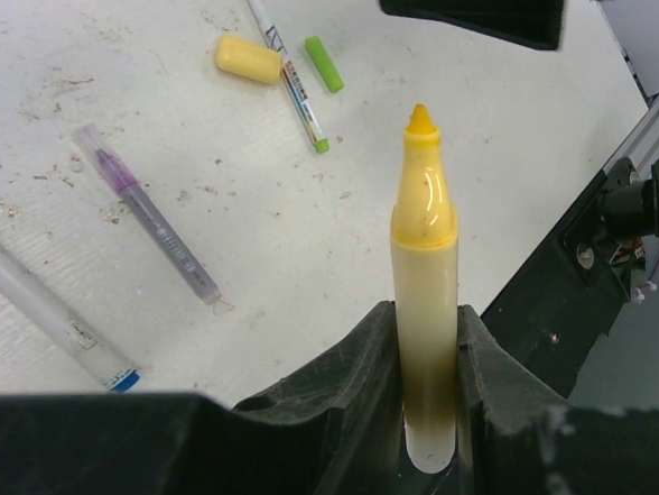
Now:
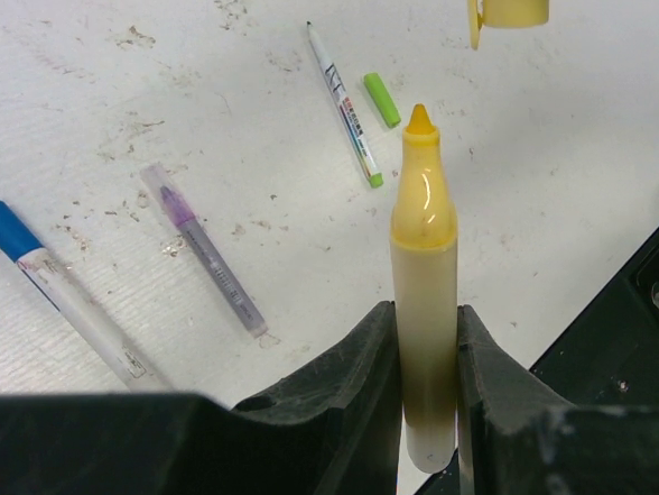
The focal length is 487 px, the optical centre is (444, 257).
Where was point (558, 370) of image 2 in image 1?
[498, 326]
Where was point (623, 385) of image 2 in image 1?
[554, 337]
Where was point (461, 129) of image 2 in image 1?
[401, 96]
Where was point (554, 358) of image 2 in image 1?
[494, 315]
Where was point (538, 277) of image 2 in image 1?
[477, 240]
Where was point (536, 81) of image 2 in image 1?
[470, 51]
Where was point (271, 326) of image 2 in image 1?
[224, 292]
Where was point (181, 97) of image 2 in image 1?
[110, 53]
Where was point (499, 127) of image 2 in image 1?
[437, 95]
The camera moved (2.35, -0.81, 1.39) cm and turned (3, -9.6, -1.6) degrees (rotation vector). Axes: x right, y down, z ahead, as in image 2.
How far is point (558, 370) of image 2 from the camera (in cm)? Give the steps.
Match in image 1: (498, 326)
Lens distortion: small
With the camera's turn undone = (498, 326) rotated by (-3, 9.6, 1.6) degrees = (581, 358)
Parallax in x = 581 − 558 = 23 px
Pixels from centre = 581 − 444 = 137 px
Depth = (focal length × move right − pixels from centre × move ahead) / parallax = (487 × 2.35 − 137 × 1.39) / 23 = (1144.45 − 190.43) / 23 = 954.02 / 23 = 41.5 cm
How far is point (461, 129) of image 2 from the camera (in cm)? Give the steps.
Match in image 1: (401, 96)
Lens distortion: small
With the camera's turn undone = (401, 96) rotated by (-3, 9.6, 1.6) degrees = (487, 124)
Parallax in x = 487 − 461 = 26 px
Pixels from centre = 487 − 444 = 43 px
Depth = (focal length × move right − pixels from centre × move ahead) / parallax = (487 × 2.35 − 43 × 1.39) / 26 = (1144.45 − 59.77) / 26 = 1084.68 / 26 = 41.7 cm
